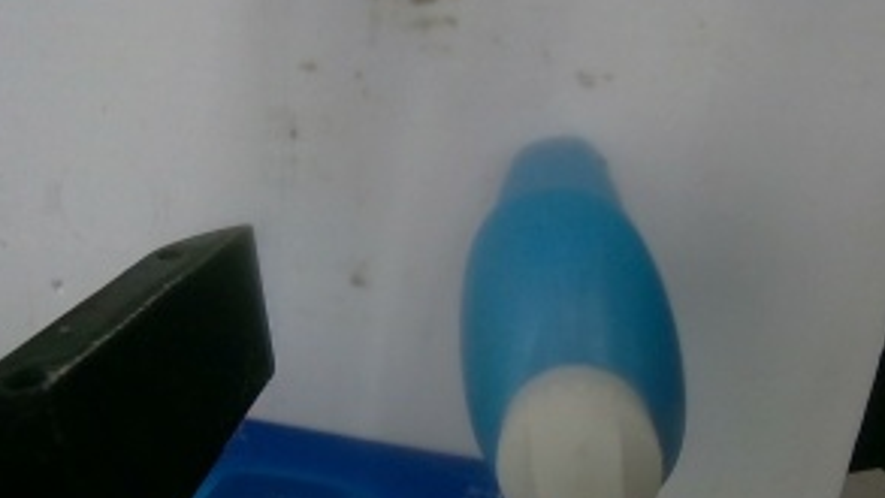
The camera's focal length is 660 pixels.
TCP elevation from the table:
192 mm
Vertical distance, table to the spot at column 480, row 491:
28 mm
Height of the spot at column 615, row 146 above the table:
0 mm
